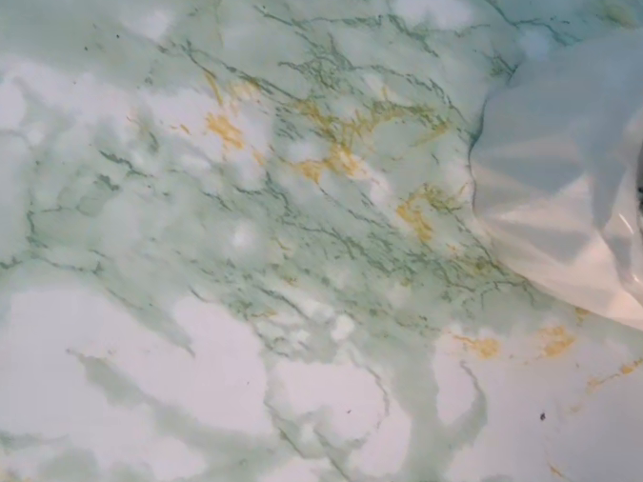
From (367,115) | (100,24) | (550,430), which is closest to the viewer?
(100,24)

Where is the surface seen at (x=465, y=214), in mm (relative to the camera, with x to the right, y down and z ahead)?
(56, -10, 235)

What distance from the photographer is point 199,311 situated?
21.5cm

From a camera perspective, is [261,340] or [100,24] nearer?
[100,24]

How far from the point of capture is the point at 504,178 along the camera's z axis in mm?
205

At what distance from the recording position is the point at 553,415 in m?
0.26

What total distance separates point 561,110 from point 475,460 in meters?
0.13

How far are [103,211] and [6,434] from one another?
0.07 m

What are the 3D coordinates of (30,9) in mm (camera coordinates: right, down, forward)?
(-82, -63, 192)

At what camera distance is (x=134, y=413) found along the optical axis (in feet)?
0.70

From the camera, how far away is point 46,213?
0.659 ft

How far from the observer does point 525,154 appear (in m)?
0.19

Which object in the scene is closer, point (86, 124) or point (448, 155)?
point (86, 124)

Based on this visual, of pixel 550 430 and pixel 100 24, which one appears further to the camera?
pixel 550 430

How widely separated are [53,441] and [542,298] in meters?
0.17

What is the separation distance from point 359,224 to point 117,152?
0.265 ft

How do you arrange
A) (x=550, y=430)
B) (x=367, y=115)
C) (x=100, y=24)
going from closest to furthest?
1. (x=100, y=24)
2. (x=367, y=115)
3. (x=550, y=430)

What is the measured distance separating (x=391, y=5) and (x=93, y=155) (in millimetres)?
107

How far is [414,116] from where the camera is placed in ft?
0.74

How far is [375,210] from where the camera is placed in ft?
0.74

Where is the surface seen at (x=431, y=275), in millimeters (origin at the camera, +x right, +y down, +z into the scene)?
(42, 11, 234)

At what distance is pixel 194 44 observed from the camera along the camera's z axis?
0.20 metres

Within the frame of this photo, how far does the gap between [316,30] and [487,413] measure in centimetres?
14.9
